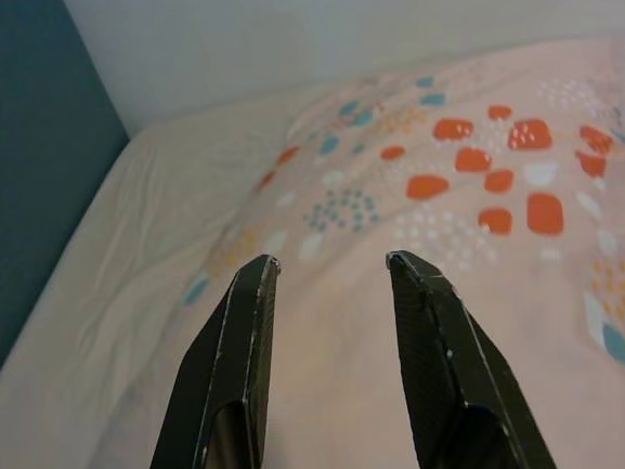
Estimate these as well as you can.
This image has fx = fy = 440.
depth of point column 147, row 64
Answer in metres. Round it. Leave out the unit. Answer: 0.83
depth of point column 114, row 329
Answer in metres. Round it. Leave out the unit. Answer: 0.50
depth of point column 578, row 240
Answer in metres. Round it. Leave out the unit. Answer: 0.27
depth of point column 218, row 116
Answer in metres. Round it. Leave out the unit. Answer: 0.85
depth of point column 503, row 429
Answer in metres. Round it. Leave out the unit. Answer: 0.06
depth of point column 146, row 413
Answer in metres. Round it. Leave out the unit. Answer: 0.28
